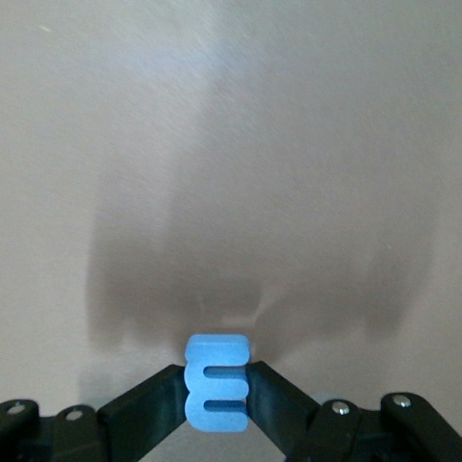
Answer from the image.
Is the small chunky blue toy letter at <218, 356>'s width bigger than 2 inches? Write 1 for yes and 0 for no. 0
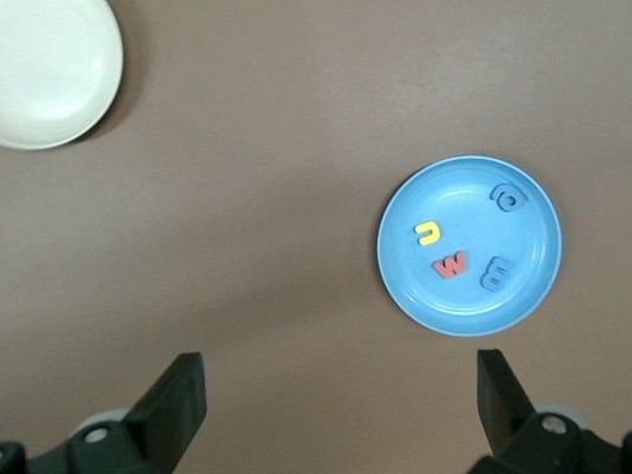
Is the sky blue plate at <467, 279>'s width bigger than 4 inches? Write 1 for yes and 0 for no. 1
